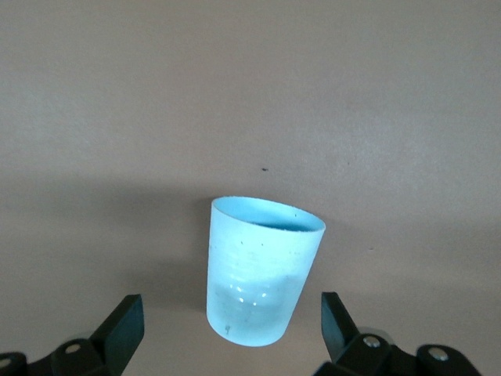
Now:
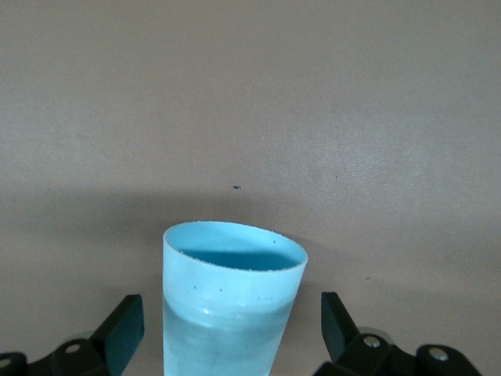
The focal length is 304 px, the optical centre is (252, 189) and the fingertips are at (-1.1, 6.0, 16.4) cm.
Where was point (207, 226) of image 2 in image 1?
[240, 201]
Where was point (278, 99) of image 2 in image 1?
[302, 96]
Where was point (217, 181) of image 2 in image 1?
[248, 164]
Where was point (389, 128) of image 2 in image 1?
[394, 123]
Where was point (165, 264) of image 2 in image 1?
[214, 226]
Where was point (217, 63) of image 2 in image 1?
[250, 62]
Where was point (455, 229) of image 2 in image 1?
[446, 210]
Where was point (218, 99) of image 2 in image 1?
[250, 94]
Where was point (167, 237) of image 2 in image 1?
[215, 206]
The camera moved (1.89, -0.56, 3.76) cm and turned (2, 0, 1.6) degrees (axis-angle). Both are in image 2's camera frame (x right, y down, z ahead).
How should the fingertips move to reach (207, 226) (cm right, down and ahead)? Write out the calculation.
Same point in image 1: (240, 201)
Lens distortion: small
Corrected for the turn = (240, 201) rotated by (-2, 0, -1.6) degrees = (240, 212)
Disparity in x = 240 − 207 = 33 px
Pixels from centre = 240 − 252 = -12 px
Depth = (focal length × move right − pixels from centre × move ahead) ÷ disparity = (304 × 1.89 − (-12) × 3.76) ÷ 33 = (574.56 − (-45.12)) ÷ 33 = 619.68 ÷ 33 = 18.8 cm
Right of the camera = (x − centre x) × depth ÷ focal length = (207 − 252) × 18.8 ÷ 304 = -2.8 cm
Down from the camera = (y − centre y) × depth ÷ focal length = (226 − 189) × 18.8 ÷ 304 = 2.3 cm
Offset = (right, down, depth) − fingertips = (-2.8, 2.3, 18.8) − (-1.1, 6.0, 16.4) = (-1.7, -3.7, 2.4) cm
Between the fingers? no
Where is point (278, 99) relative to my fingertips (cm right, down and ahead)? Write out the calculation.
Same point in image 1: (302, 96)
Lens distortion: small
Corrected for the turn = (302, 96) rotated by (-2, 0, -1.6) degrees = (299, 106)
Disparity in x = 299 − 278 = 21 px
Pixels from centre = 299 − 252 = 47 px
Depth = (focal length × move right − pixels from centre × move ahead) ÷ disparity = (304 × 1.89 − 47 × 3.76) ÷ 21 = (574.56 − 176.72) ÷ 21 = 397.84 ÷ 21 = 18.9 cm
Right of the camera = (x − centre x) × depth ÷ focal length = (278 − 252) × 18.9 ÷ 304 = 1.6 cm
Down from the camera = (y − centre y) × depth ÷ focal length = (99 − 189) × 18.9 ÷ 304 = -5.6 cm
Offset = (right, down, depth) − fingertips = (1.6, -5.6, 18.9) − (-1.1, 6.0, 16.4) = (2.7, -11.6, 2.5) cm
Between the fingers? no
